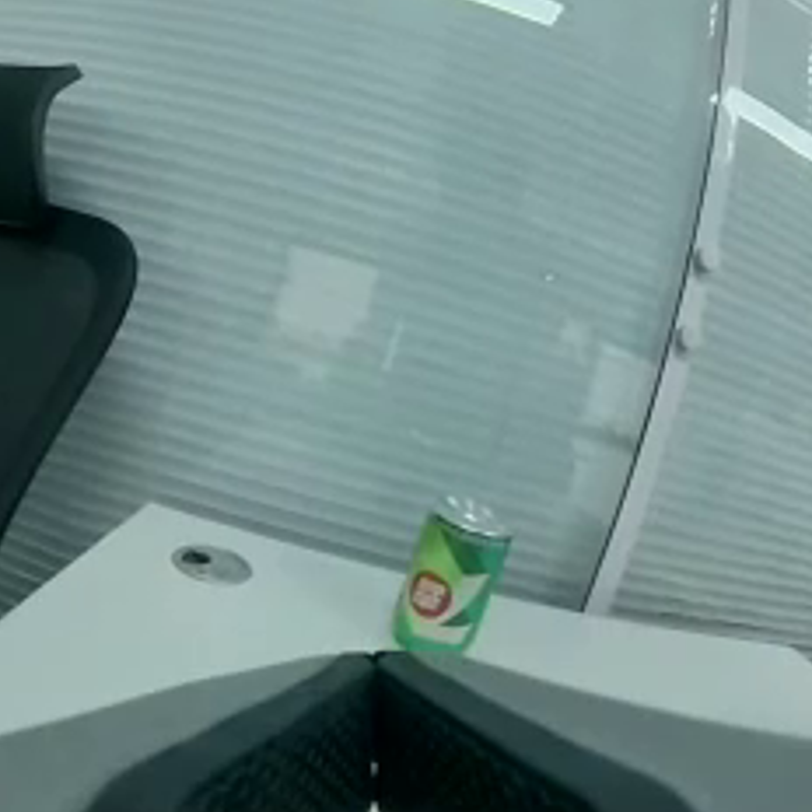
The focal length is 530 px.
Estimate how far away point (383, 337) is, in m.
0.56
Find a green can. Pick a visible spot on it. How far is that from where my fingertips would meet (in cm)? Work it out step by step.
Where the fingertips would meet: at (416, 646), depth ≈ 11.0 cm
Green can: at (460, 558), depth ≈ 35.4 cm
Ahead = object depth - fingertip depth = 35.4 - 11.0 = 24.4 cm
Right of the fingertips ≈ 4.7 cm
Down from the fingertips ≈ 5.4 cm
Straight-line distance = √(ahead² + right² + down²) = √(24.4² + 4.7² + 5.4²) = 25.4 cm
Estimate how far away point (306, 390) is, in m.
0.56
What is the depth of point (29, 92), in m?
0.38
